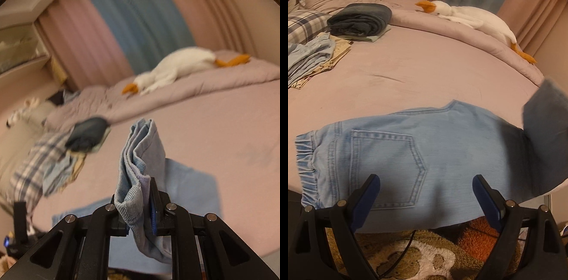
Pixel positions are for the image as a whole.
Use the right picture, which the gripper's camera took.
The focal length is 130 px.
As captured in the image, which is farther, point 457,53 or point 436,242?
point 457,53

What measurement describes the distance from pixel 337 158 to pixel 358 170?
0.030 meters

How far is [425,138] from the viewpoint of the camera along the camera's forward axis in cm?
20.2

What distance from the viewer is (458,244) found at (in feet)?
0.809

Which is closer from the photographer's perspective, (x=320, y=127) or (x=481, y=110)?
(x=320, y=127)

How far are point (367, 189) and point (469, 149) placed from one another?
7.04 inches

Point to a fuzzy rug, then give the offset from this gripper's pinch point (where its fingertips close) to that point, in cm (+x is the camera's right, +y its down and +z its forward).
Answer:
(427,254), offset (0.0, 16.9, 4.0)

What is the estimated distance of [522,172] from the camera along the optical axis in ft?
0.768

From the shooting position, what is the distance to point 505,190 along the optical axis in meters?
0.206

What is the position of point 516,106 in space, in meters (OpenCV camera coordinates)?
(0.292, -0.109, 0.352)

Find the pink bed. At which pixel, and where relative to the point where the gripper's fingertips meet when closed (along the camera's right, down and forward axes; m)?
(405, 71), offset (-0.050, -0.193, 0.141)

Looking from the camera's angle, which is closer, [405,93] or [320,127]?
[320,127]

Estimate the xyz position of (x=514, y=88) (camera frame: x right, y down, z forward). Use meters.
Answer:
(0.348, -0.207, 0.417)

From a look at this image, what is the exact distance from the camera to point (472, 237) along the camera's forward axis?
247mm

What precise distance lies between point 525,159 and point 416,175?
26.0cm

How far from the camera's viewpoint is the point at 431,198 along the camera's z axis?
0.166 m

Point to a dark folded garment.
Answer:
(360, 20)

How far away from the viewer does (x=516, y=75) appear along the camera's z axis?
1.663ft

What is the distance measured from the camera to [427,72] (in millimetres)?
290

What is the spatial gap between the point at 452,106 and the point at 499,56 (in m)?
0.592

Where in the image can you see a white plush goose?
[470,18]
